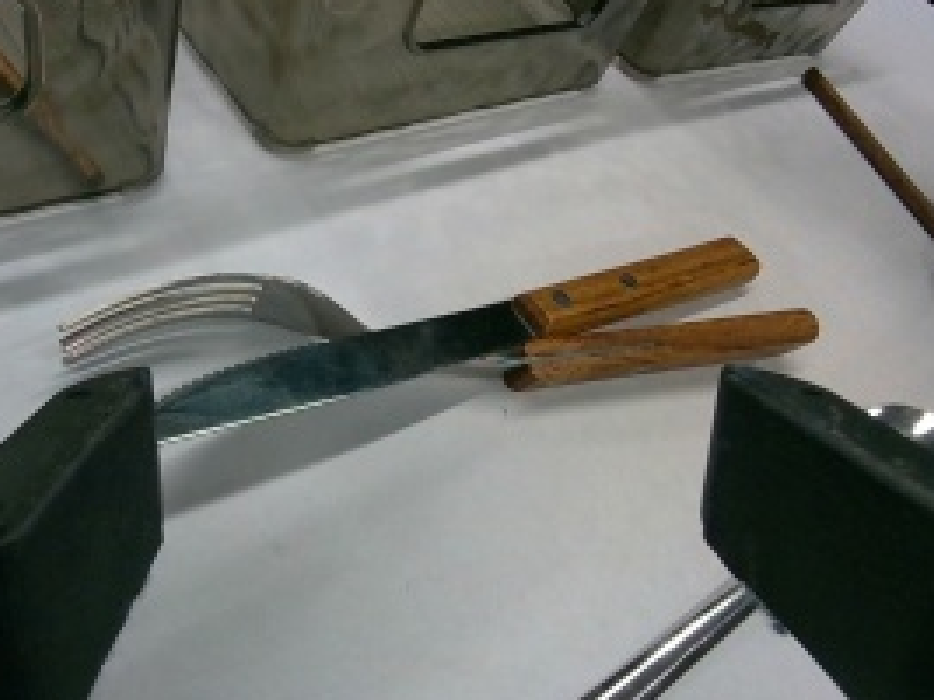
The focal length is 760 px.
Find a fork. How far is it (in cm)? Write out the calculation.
Pixel: (267, 299)
Edge pixels: (62, 325), (330, 301)
Size in the image = √((330 − 62)² + (325 − 301)²) = 269 px
True size ≈ 5.8 cm
Distance from the camera = focal length × true size / size in the image = 760 × 5.8 / 269 = 16.4 cm
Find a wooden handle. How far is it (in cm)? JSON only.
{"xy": [589, 302], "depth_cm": 19.8}
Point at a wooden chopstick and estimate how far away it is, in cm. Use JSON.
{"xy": [921, 208], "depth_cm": 30.6}
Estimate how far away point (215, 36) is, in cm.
21.9
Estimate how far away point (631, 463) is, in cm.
18.9
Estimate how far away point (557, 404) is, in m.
0.19
